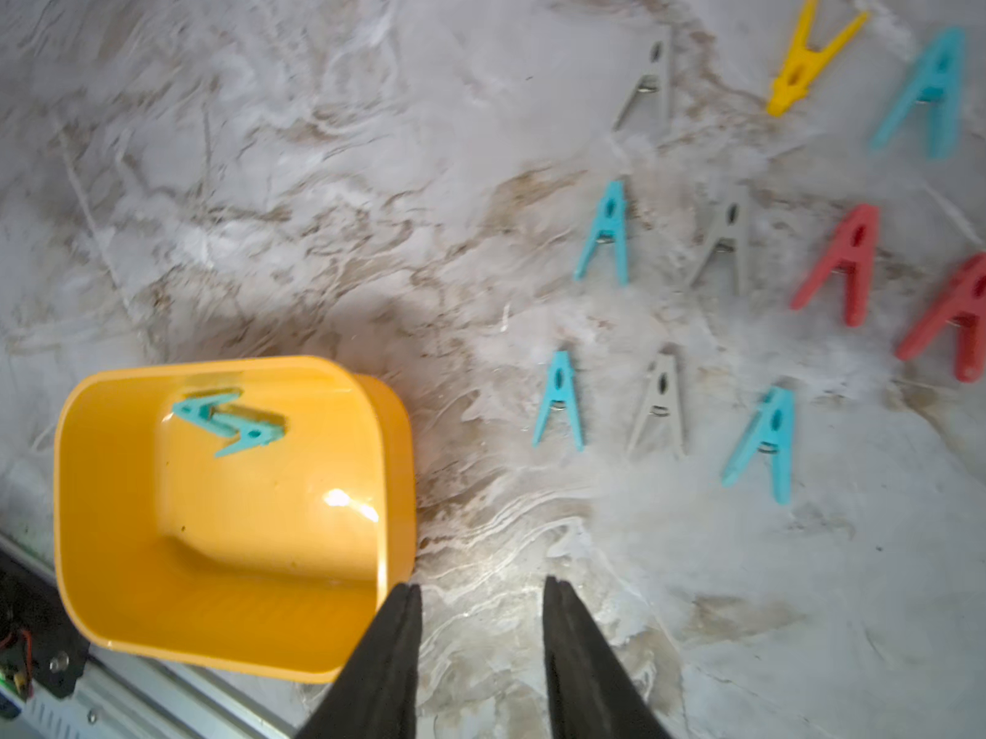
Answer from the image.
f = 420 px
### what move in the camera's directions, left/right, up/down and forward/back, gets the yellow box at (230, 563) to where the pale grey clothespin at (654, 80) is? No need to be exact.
29 centimeters to the right, 29 centimeters up and 8 centimeters back

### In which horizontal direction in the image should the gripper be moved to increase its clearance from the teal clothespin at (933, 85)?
left

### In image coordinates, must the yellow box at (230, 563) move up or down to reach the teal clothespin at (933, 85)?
up

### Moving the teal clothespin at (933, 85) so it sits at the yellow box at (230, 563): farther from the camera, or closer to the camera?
farther

